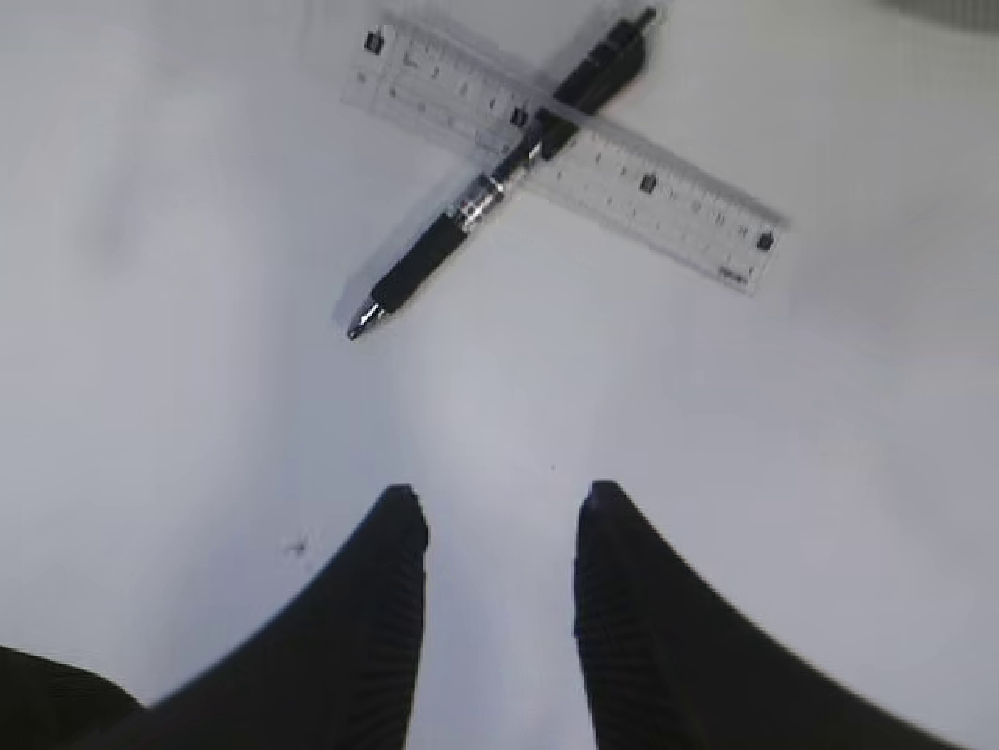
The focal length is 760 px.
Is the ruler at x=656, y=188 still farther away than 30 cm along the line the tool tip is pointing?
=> no
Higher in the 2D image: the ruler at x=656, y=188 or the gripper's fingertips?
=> the ruler at x=656, y=188
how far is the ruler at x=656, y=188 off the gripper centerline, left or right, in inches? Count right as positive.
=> 2.3
